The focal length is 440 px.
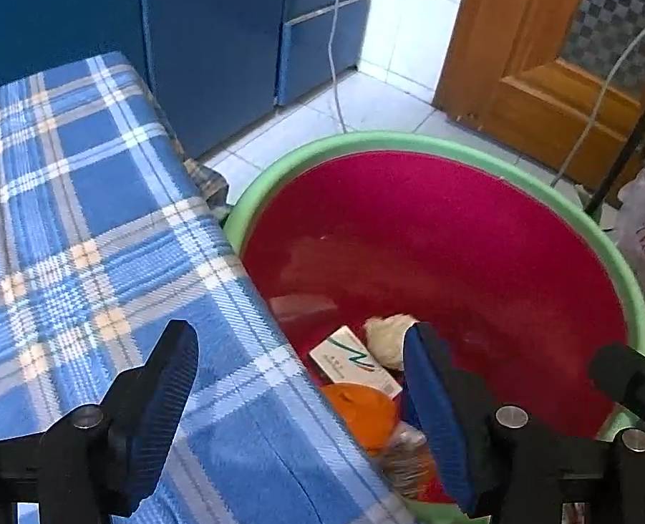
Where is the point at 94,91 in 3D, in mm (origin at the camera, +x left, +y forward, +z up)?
(152, 249, 110)

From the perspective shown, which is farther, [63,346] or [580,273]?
[580,273]

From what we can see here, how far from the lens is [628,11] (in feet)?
2.393

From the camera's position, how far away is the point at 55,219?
0.184 meters

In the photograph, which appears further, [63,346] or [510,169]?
[510,169]

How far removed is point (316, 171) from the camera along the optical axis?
0.878ft

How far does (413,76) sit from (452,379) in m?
1.330

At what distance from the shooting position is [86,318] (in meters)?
0.158

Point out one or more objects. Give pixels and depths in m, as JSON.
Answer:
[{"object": "white carton", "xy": [354, 364], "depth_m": 0.423}, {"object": "blue plaid cloth", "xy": [86, 227], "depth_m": 0.184}, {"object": "crumpled paper ball", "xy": [390, 335], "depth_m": 0.419}]

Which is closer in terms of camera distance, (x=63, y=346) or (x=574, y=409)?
(x=63, y=346)

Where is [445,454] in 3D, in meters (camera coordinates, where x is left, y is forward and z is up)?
(-0.026, 0.083, -0.040)

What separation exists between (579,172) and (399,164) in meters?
1.013

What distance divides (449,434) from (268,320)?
3.87 inches

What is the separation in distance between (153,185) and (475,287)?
27.0 centimetres

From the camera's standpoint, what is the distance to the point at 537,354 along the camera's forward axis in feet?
1.000

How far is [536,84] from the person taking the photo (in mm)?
987

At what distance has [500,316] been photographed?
34.9 cm

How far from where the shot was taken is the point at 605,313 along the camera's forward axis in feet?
0.766
